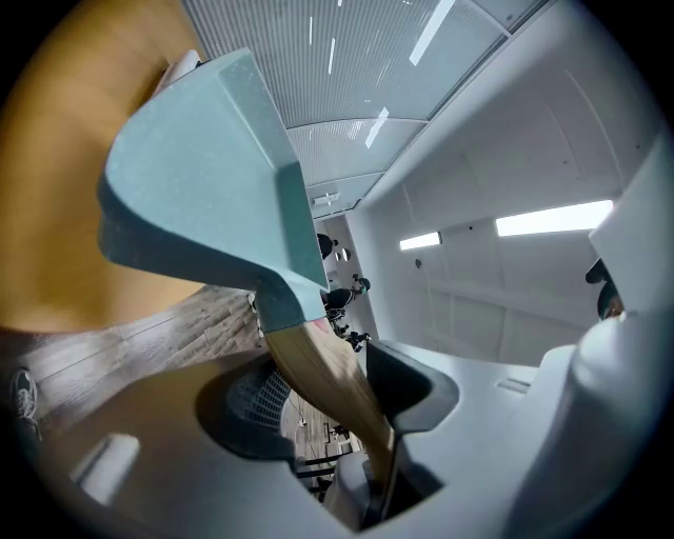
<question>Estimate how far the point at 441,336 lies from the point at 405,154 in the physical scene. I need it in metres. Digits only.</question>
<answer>3.79</answer>
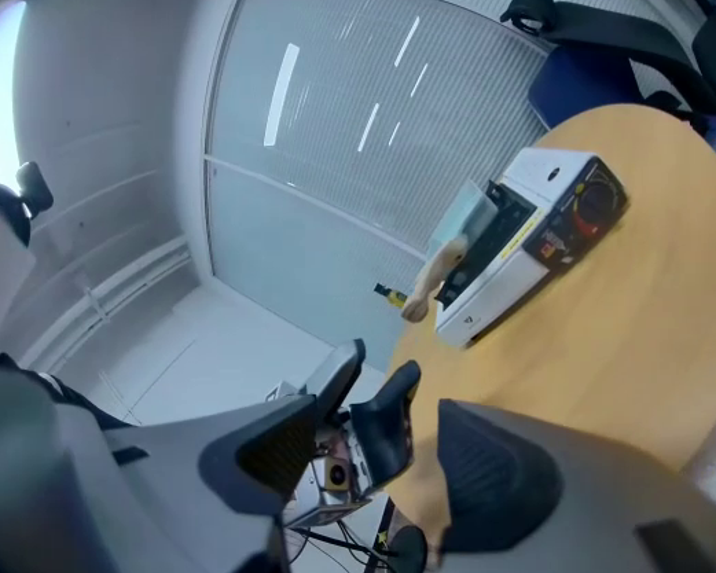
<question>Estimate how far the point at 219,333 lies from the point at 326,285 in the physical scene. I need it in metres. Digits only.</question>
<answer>1.12</answer>
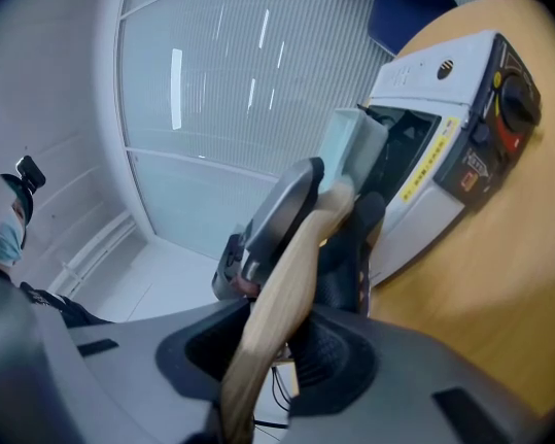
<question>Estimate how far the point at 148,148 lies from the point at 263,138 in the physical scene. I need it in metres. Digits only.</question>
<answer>0.91</answer>
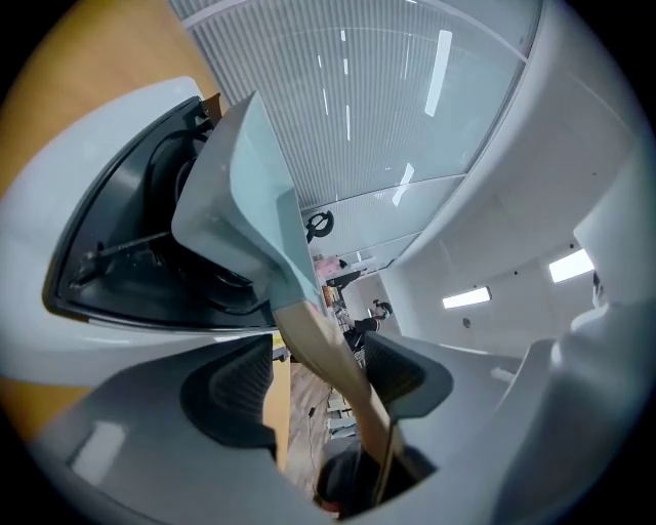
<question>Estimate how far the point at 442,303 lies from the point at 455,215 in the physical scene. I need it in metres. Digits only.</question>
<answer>1.89</answer>
